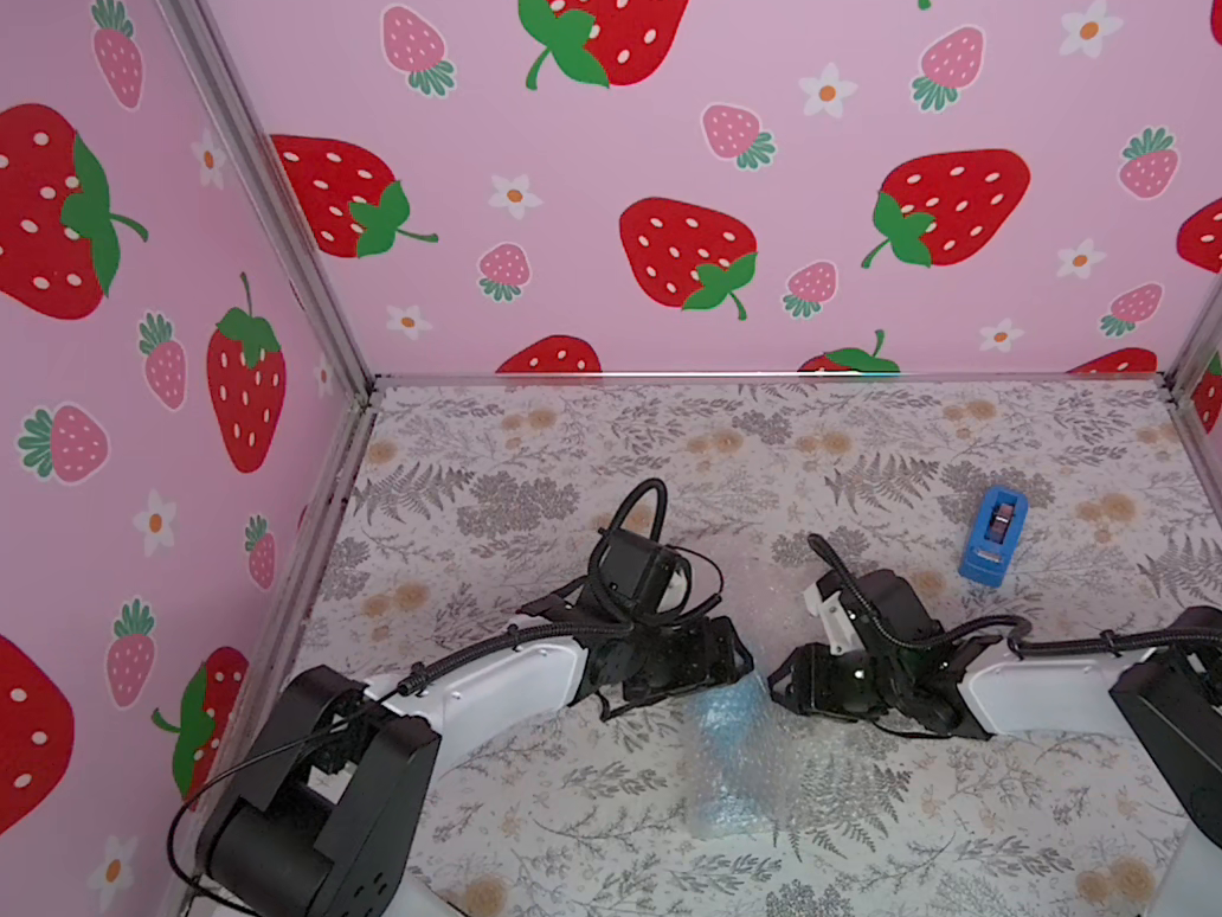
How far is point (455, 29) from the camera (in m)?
0.905
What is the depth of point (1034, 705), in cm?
62.4
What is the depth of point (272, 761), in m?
0.468
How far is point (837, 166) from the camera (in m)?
1.024
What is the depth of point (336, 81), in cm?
94.2
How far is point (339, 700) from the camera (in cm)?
47.6
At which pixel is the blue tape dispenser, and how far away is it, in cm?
(996, 534), 102.8 cm
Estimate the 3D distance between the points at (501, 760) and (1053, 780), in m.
0.565
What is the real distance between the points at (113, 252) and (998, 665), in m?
0.851
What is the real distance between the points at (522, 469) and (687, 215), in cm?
39.3
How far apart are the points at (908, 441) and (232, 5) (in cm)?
91.3
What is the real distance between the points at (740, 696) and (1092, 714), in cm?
36.7
